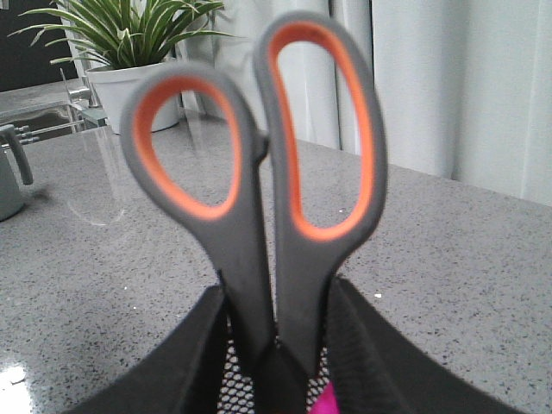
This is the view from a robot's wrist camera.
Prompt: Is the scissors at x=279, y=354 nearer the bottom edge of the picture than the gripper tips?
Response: Yes.

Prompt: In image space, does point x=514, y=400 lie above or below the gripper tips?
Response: Below.

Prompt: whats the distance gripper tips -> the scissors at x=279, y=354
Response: 13 mm.

